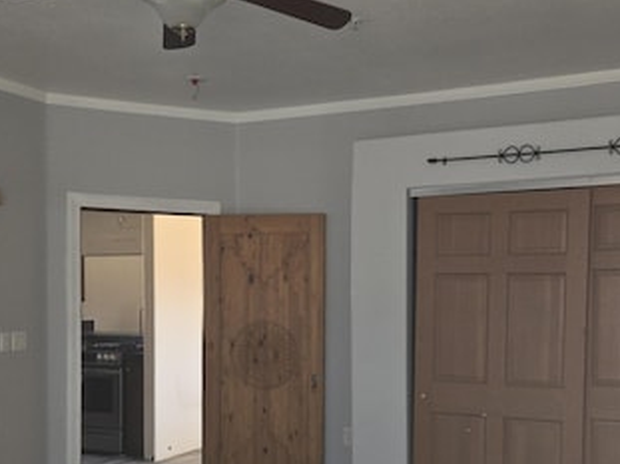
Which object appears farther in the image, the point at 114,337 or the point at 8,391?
the point at 114,337

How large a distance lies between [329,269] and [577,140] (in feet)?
6.42

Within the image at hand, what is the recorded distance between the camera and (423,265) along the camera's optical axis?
4.68 meters

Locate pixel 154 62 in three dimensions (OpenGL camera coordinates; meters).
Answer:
(-0.86, 0.93, -4.71)

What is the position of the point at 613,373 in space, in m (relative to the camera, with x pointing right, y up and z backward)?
(1.58, -0.74, -4.24)

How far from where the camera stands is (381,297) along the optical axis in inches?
186

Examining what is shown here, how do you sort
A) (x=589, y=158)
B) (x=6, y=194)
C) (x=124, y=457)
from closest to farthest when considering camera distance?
(x=589, y=158)
(x=6, y=194)
(x=124, y=457)

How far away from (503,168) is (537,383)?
1170mm

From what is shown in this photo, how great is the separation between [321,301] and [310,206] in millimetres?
675

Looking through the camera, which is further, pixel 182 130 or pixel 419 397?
pixel 182 130

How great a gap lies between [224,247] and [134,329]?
2.32m

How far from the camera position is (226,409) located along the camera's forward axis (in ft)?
18.6

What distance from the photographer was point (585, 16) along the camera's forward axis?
3.93 metres

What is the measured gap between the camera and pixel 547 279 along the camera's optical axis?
172 inches

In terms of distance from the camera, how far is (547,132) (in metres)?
4.42

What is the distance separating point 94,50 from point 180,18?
1740 mm

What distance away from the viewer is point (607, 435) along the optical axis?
13.8 ft

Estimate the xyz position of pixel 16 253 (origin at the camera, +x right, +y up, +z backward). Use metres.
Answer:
(-1.82, -0.14, -5.14)

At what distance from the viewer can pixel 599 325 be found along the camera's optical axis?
14.1 ft

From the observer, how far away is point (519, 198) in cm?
447

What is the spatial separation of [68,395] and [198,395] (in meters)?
2.51

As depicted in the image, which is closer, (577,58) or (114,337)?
(577,58)

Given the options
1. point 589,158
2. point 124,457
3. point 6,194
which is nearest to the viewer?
point 589,158
